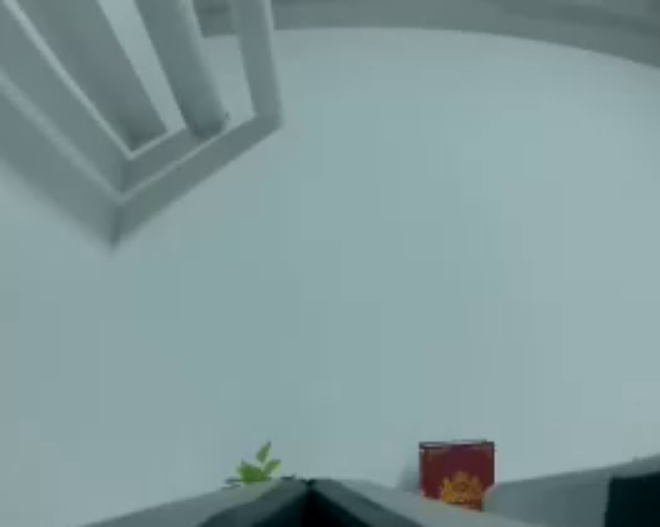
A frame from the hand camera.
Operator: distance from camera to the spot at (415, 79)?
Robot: 148.9 cm
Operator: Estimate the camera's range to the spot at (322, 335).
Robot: 100.4 cm
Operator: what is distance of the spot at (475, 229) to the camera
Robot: 115.3 cm
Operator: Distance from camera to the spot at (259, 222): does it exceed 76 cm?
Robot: yes
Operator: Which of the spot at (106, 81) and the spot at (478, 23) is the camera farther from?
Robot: the spot at (478, 23)
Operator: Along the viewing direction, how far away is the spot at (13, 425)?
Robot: 63.4 cm
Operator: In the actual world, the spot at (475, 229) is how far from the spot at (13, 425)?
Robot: 134.9 cm
